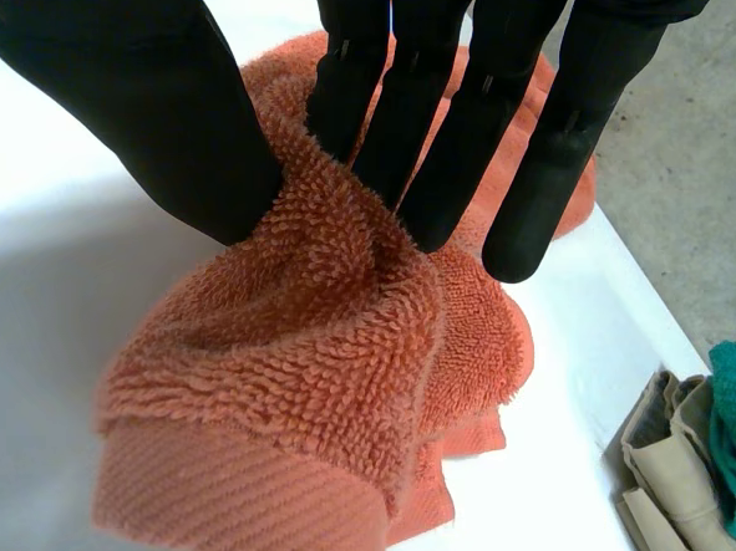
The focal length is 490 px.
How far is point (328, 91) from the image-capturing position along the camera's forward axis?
126mm

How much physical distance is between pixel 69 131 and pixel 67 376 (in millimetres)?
90

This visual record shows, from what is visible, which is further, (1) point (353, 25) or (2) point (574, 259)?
(2) point (574, 259)

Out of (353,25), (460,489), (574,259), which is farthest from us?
(574,259)

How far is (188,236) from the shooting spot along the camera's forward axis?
179 mm

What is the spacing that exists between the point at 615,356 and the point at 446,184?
1.023 ft

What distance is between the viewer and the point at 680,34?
0.53m

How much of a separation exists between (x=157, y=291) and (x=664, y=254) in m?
0.62

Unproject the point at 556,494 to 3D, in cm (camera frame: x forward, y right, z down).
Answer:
(23.8, 9.0, 10.5)

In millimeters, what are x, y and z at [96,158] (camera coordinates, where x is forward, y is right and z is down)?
(170, -96, -41)

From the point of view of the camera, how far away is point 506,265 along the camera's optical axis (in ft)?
0.41

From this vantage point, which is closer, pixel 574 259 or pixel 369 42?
pixel 369 42

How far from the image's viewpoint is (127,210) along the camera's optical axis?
0.17 metres

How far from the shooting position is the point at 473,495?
203 mm

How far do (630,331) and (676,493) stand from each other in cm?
21.2

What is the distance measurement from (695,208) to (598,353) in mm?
329

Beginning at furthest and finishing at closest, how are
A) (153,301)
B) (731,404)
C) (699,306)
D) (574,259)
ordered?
(699,306)
(574,259)
(731,404)
(153,301)

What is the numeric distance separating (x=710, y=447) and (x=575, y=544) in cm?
11.0

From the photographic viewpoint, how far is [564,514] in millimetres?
233

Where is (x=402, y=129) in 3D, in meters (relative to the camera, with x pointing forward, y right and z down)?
(0.131, 0.009, -0.039)

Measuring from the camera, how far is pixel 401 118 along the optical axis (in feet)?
0.42

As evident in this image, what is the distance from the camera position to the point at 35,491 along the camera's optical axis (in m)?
0.11

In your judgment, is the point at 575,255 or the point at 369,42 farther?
the point at 575,255
